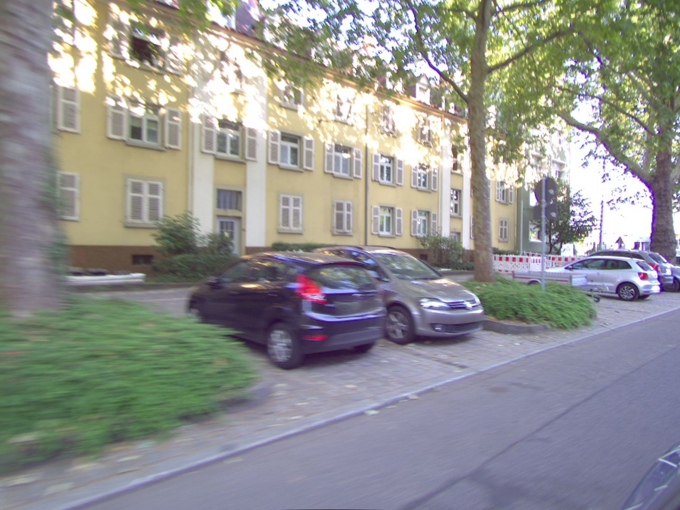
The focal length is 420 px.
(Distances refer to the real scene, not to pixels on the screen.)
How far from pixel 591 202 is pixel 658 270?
20.4 metres

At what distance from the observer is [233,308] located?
6250 millimetres

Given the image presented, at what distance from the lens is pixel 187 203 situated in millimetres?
17020

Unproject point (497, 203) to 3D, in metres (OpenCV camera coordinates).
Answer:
(12.14, -3.83, 32.88)

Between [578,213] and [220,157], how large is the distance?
2752 centimetres

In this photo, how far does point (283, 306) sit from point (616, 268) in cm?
1403

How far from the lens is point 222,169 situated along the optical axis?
17.9 metres

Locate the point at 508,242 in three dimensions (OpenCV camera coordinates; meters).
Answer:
(13.50, -0.98, 34.02)

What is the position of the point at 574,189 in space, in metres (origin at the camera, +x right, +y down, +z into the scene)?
(18.19, -4.88, 33.07)

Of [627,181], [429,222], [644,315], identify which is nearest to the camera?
[644,315]

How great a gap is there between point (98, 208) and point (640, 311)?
17258 millimetres

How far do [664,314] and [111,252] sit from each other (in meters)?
17.4

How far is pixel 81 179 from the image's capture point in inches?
574

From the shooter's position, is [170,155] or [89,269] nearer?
[89,269]

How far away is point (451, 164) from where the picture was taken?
2853cm

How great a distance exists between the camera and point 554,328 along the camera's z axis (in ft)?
27.6

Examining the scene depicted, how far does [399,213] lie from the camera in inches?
1002

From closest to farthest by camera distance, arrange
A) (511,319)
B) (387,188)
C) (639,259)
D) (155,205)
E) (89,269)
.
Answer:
(511,319), (89,269), (639,259), (155,205), (387,188)

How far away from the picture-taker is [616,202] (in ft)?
106

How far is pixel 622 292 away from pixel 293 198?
13.8 meters

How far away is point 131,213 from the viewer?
51.3ft

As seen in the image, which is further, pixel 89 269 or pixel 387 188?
pixel 387 188

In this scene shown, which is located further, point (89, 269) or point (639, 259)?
point (639, 259)
